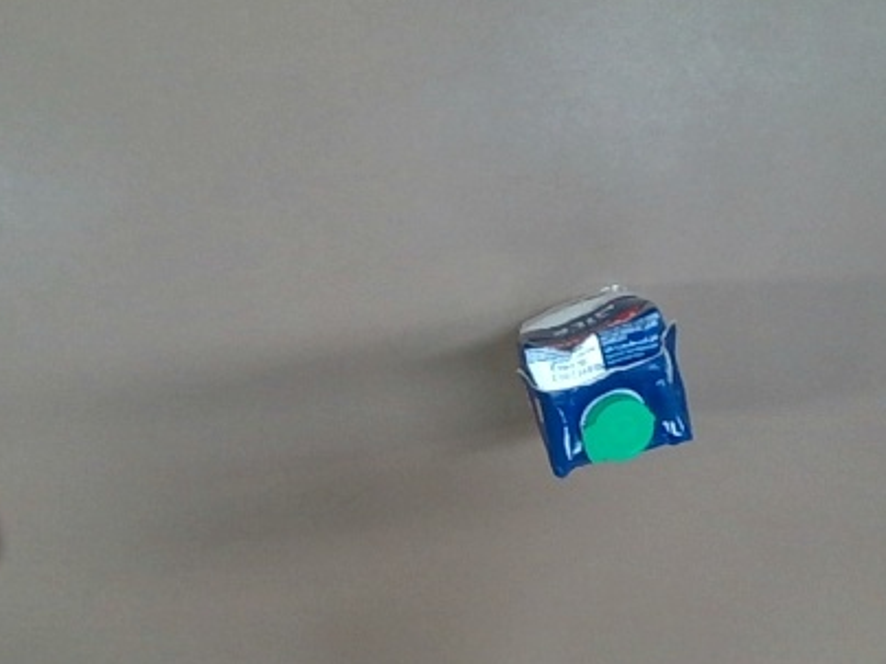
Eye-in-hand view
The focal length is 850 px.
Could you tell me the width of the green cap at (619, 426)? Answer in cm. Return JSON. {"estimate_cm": 3.4}
